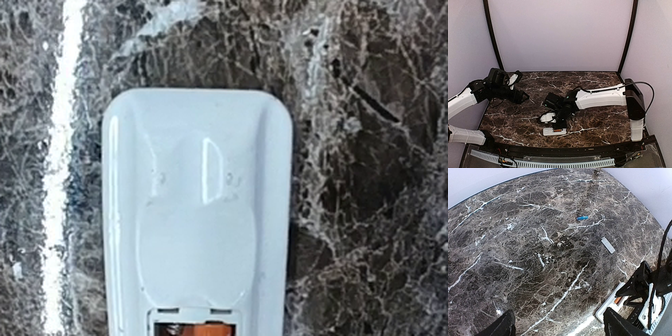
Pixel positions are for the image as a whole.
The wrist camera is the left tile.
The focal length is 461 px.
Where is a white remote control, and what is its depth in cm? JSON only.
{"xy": [195, 244], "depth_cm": 11.1}
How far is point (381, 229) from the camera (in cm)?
13.6
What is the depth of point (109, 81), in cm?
12.5
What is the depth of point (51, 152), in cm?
12.6
